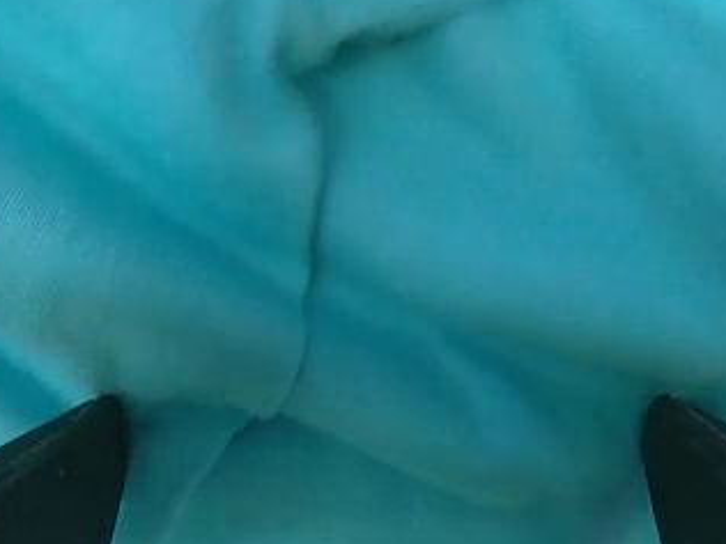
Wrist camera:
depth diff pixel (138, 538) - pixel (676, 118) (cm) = 2.1
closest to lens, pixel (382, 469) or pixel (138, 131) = pixel (138, 131)
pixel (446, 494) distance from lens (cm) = 14.9
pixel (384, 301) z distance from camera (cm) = 14.0
